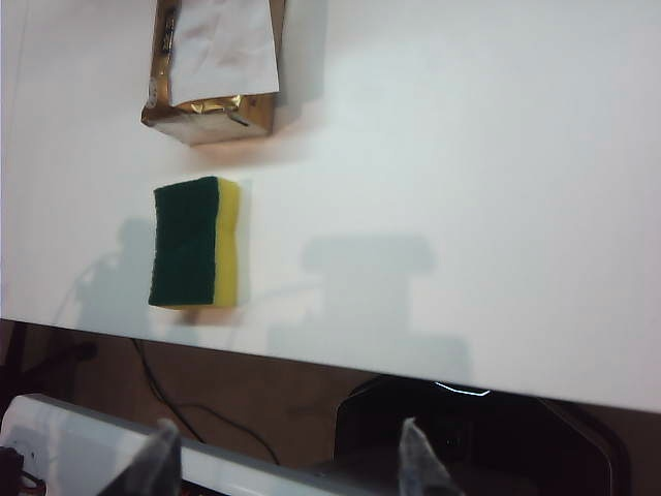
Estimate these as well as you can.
Query: Which way must you shift to be aligned with the sponge: left or right?
Result: left
Query: camera to the sponge distance pls
Answer in m. Round it. Digits only.
Result: 0.37
